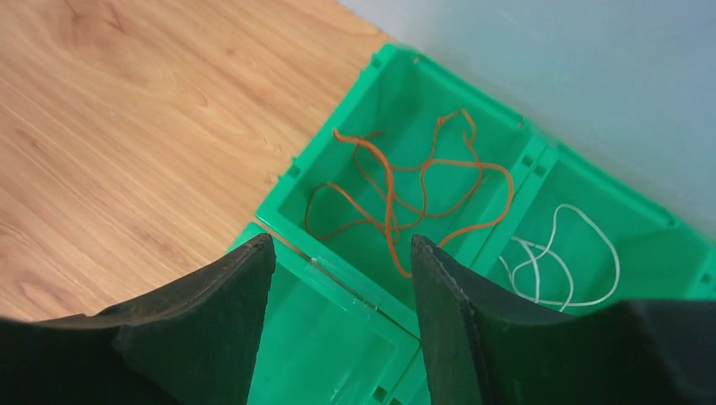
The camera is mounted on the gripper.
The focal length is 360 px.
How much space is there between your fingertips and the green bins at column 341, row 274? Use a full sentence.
Distance from the claw tips to the green bins at column 341, row 274 is estimated at 0.061 metres.
